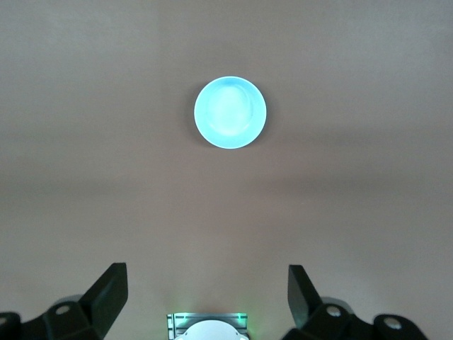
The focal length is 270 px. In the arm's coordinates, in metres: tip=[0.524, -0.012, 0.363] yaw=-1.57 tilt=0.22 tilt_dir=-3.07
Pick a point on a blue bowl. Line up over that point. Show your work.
Blue bowl: at (231, 113)
Where the gripper would land: (216, 142)
Error right in the picture: about 0.027 m
Error up in the picture: about 0.045 m
Picture right, in the arm's axes = (cos(yaw), sin(yaw)) = (cos(-1.57), sin(-1.57)) = (0.001, -1.000)
Picture up, in the arm's axes = (-sin(yaw), cos(yaw)) = (1.000, 0.001)
Move = error right * picture right + error up * picture up = 0.027 * (0.001, -1.000) + 0.045 * (1.000, 0.001) = (0.045, -0.027) m
New position = tip + move = (0.524, -0.012) + (0.045, -0.027) = (0.569, -0.039) m
Distance to move = sqrt(0.045^2 + (-0.027)^2) = 0.052 m
Already lined up (within 0.02 m)? 0.052 >= 0.02, so no
